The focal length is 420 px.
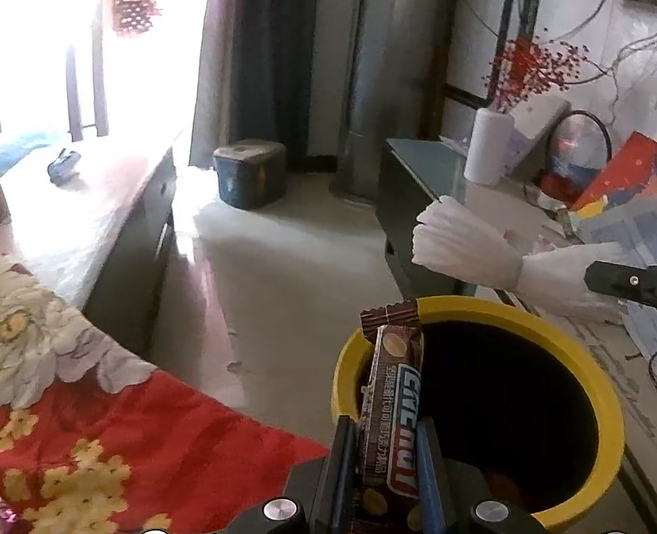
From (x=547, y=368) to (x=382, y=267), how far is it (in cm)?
105.9

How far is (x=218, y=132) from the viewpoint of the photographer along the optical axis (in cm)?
191.6

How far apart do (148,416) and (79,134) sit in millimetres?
2421

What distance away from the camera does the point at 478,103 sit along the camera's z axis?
147.0cm

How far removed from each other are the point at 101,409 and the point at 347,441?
0.206 metres

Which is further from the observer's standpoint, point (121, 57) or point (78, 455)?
point (121, 57)

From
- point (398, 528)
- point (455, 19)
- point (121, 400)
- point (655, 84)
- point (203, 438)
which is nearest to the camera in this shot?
point (398, 528)

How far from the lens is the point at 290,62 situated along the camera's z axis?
1796 millimetres

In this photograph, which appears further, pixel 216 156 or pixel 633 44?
pixel 216 156

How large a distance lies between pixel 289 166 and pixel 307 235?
62.4cm

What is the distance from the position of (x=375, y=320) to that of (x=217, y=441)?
132 mm

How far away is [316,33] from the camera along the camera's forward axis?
1772 millimetres

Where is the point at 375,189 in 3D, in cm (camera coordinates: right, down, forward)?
(20.7, -35.5, 186.9)

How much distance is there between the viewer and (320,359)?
107.9 cm

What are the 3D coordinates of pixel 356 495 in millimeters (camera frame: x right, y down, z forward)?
(6, 59, 96)

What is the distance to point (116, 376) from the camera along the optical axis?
251mm

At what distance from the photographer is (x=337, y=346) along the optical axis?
111.8cm

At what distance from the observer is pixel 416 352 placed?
5.22 inches

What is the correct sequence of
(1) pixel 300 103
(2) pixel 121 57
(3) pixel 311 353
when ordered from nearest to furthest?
(3) pixel 311 353 → (1) pixel 300 103 → (2) pixel 121 57

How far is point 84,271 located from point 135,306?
0.304m

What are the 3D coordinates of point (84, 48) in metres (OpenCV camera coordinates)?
(-1.389, -1.261, 1.792)

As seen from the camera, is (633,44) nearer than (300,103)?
Yes

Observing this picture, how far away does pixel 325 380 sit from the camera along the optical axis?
40.13 inches
